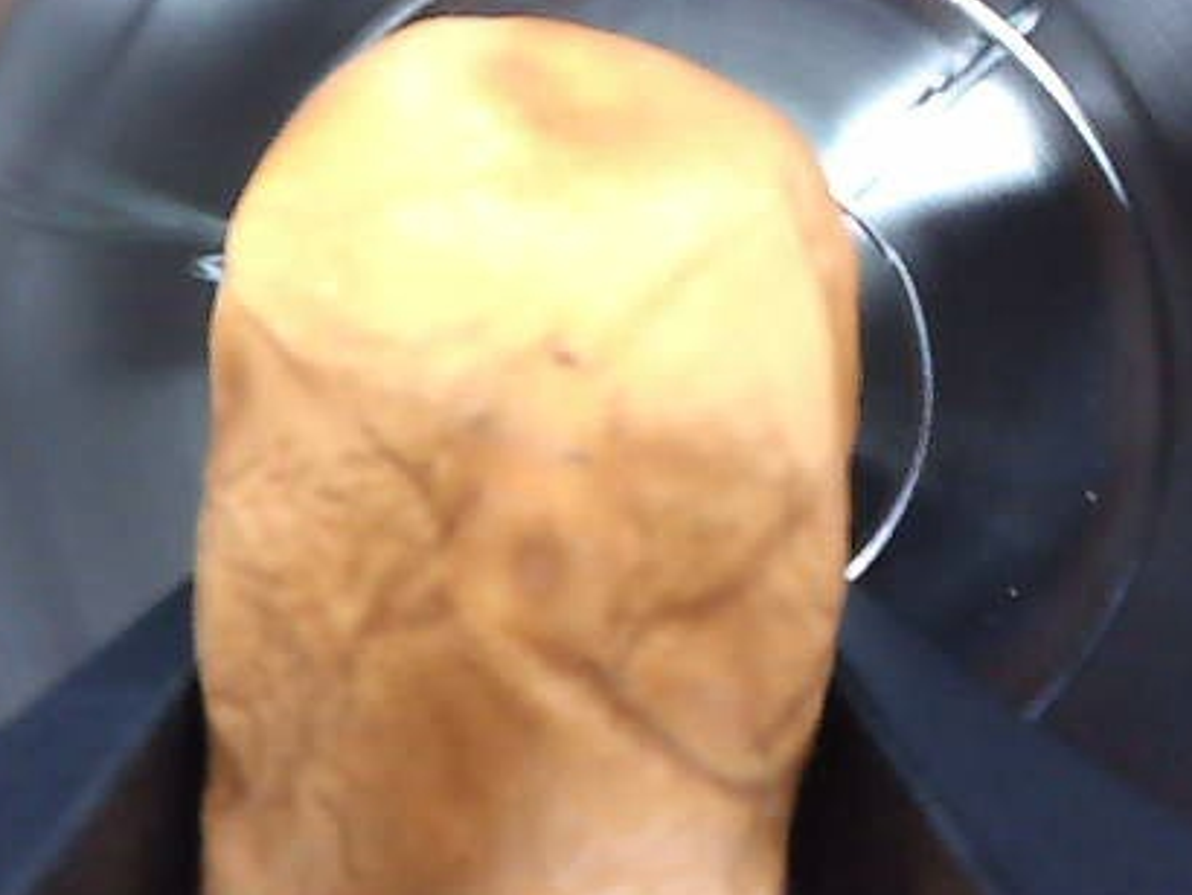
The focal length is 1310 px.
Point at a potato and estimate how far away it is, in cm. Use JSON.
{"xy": [539, 315], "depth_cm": 7.5}
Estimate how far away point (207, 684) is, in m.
0.08
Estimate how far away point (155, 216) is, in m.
0.15
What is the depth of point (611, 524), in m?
0.07
